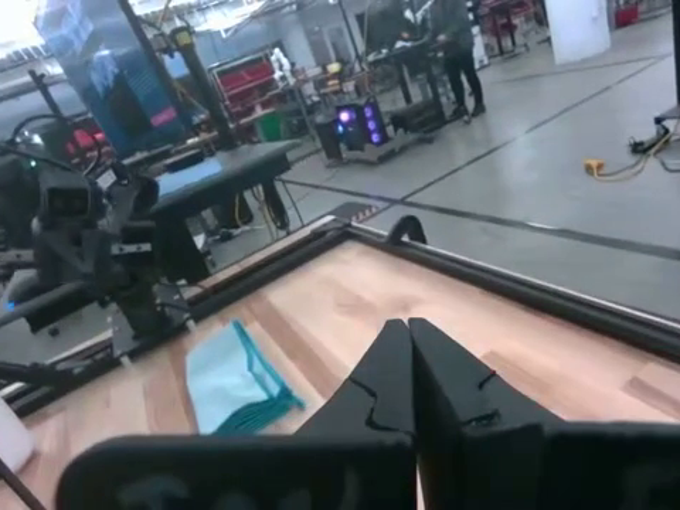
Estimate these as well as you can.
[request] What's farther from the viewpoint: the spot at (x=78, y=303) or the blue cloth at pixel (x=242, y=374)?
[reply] The spot at (x=78, y=303) is further.
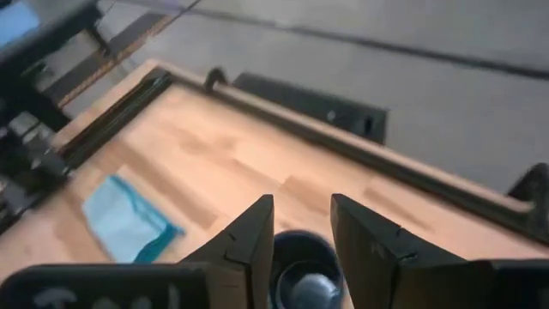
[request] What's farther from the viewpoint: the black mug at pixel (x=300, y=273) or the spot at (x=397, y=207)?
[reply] The spot at (x=397, y=207) is further.
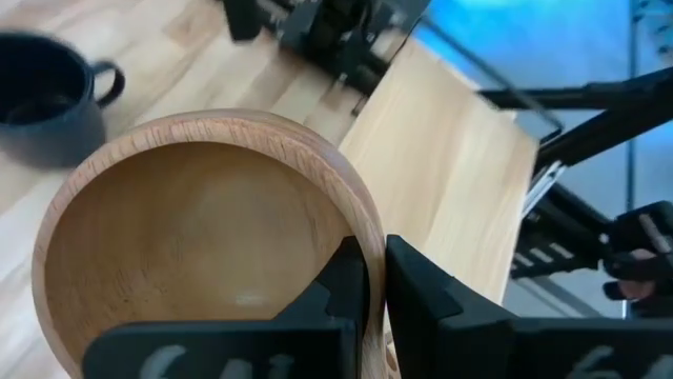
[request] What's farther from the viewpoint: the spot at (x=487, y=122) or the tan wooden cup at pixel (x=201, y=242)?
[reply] The spot at (x=487, y=122) is further.
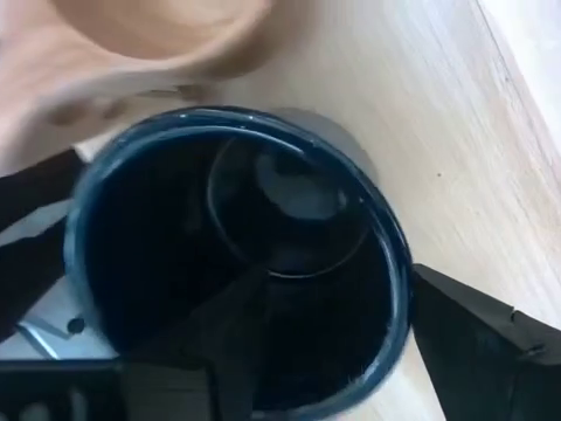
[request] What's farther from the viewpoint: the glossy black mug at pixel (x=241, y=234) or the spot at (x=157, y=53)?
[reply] The glossy black mug at pixel (x=241, y=234) is further.
